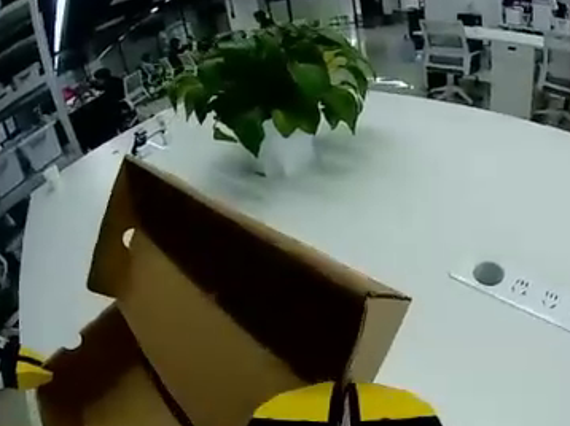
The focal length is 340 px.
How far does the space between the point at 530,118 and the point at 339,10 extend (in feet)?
14.37

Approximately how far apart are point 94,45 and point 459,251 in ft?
22.98

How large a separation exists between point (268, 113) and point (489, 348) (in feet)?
1.58

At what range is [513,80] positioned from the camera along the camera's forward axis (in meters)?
2.19

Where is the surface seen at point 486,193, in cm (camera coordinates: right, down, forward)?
(32.7, -3.8, 47.9)

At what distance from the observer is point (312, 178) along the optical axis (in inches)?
25.10

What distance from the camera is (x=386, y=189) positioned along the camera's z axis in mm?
550

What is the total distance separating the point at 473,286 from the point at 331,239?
21.0 cm

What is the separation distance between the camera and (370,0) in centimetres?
499.3

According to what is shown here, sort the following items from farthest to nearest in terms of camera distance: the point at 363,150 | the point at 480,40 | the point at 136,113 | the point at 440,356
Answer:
the point at 136,113 > the point at 480,40 > the point at 363,150 > the point at 440,356

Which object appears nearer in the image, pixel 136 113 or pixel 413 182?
pixel 413 182

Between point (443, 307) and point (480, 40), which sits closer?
point (443, 307)

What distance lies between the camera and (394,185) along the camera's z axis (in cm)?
55.9

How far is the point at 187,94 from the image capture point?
60.1cm

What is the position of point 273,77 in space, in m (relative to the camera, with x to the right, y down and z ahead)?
(-0.026, -0.228, 0.533)

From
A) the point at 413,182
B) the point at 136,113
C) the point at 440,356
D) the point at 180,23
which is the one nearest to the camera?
the point at 440,356

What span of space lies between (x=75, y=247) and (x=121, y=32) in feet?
21.12

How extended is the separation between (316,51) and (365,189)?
10.21 inches

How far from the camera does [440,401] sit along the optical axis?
247 millimetres

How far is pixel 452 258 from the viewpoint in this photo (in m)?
0.39

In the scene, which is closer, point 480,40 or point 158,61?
point 480,40

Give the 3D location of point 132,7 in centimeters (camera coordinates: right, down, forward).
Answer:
(-310.4, -395.4, 511.3)

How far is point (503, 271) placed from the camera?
1.133ft
